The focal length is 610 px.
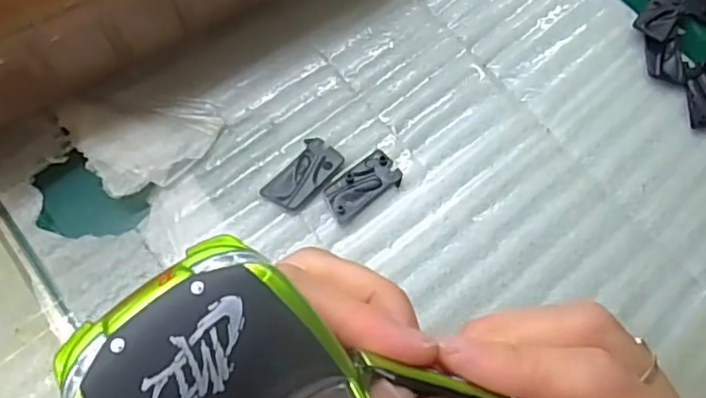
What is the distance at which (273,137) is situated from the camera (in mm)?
259

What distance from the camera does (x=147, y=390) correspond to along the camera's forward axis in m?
0.119

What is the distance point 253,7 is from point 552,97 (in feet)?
0.460

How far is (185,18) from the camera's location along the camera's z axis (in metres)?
0.258

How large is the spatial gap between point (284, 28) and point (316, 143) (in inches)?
2.41

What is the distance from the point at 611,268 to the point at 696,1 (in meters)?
0.146

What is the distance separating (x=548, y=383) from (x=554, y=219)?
12.0 centimetres

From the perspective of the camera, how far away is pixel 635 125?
0.264 meters

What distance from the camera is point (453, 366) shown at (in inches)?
5.56

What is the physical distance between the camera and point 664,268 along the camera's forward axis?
244 mm

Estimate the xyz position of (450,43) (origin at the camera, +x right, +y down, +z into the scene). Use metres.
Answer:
(0.045, -0.072, 0.279)

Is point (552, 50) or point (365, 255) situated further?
point (552, 50)

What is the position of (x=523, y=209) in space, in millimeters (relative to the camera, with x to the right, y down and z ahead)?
(70, 4, 250)

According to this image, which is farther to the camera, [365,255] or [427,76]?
[427,76]

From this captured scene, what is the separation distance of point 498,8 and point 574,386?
7.85 inches

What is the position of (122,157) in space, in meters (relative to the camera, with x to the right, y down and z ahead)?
(-0.092, -0.017, 0.247)

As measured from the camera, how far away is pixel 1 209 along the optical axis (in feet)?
0.817

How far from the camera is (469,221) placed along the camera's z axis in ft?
0.811

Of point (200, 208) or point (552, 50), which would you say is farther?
point (552, 50)

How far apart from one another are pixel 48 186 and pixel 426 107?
0.161 metres

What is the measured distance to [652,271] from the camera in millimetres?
243
